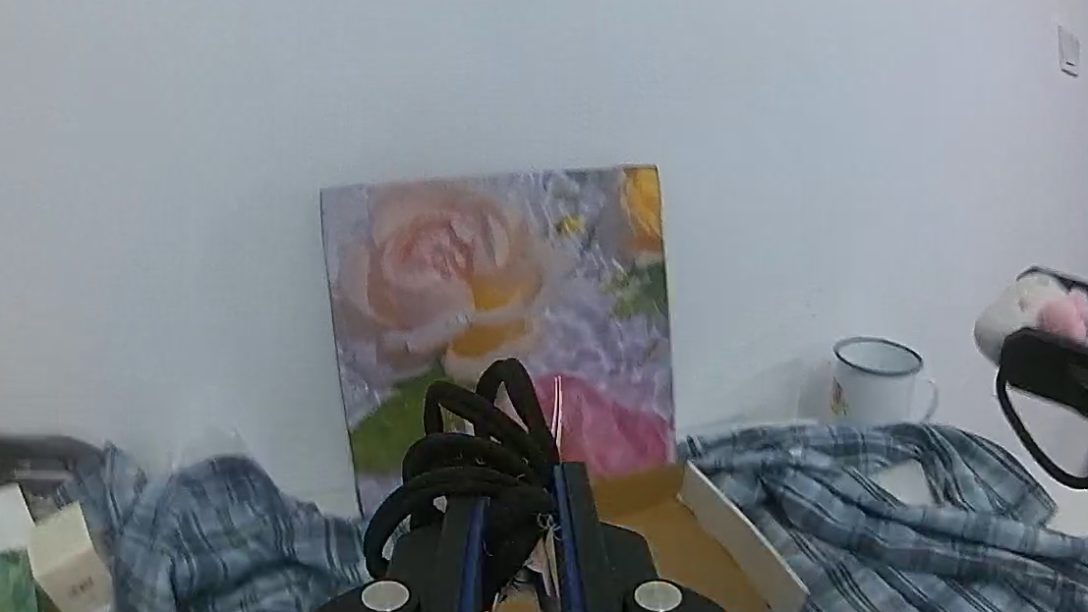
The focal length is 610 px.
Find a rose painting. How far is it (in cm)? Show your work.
Position in the image: (544, 269)
Edges: (337, 351), (668, 326)
Apparent size = sqrt((668 - 337)^2 + (351 - 326)^2) = 332 px
Real size ≈ 29.3 cm
Distance = focal length * real size / apparent size = 610 * 29.3 / 332 = 53.8 cm
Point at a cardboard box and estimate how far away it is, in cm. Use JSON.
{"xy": [707, 549], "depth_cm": 45.6}
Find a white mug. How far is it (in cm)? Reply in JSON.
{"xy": [876, 389], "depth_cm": 55.2}
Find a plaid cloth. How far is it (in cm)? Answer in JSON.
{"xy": [963, 588], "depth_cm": 35.4}
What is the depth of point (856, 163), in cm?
61.6
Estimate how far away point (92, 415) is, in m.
0.481
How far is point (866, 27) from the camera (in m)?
0.569
